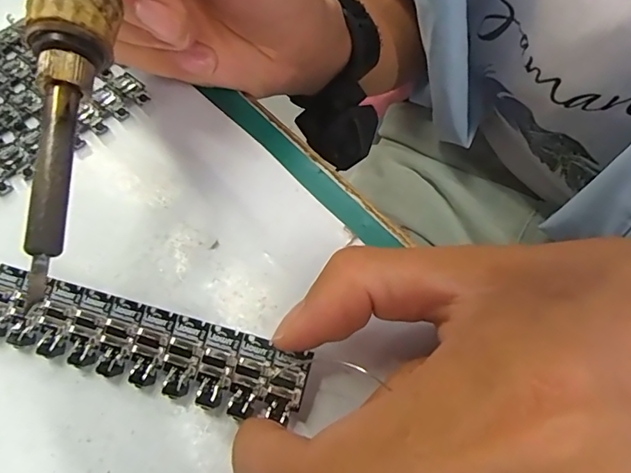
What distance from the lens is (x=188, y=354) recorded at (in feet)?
0.47

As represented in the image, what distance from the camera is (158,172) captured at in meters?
0.19

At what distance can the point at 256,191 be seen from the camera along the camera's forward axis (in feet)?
0.60

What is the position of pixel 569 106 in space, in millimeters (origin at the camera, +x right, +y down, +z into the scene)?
(136, -69, 247)

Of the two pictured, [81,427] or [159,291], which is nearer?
[81,427]

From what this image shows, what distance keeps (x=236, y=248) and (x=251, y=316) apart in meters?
0.03

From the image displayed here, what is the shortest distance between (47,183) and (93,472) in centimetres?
8.5

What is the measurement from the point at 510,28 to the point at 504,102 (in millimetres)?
48

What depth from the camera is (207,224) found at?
17.6 cm

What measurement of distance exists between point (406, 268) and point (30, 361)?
125mm

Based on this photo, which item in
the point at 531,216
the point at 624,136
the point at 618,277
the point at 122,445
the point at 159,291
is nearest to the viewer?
the point at 618,277

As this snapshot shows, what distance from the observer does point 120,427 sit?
14.3 cm

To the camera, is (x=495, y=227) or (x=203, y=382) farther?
(x=495, y=227)

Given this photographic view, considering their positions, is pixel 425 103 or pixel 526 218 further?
pixel 425 103

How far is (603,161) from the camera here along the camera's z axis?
270mm

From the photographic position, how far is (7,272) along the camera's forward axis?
0.520 feet

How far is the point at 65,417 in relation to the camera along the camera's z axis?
14.5cm

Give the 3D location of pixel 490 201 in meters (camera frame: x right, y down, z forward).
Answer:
(0.137, -0.027, 0.362)

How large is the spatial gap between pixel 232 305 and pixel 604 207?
20.6 centimetres

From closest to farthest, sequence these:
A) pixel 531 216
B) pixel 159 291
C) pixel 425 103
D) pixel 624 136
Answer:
pixel 159 291
pixel 624 136
pixel 531 216
pixel 425 103

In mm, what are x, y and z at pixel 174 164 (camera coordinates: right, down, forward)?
(-56, -29, 188)

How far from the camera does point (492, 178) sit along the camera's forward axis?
0.37 m

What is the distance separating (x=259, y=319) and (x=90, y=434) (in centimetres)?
6.0
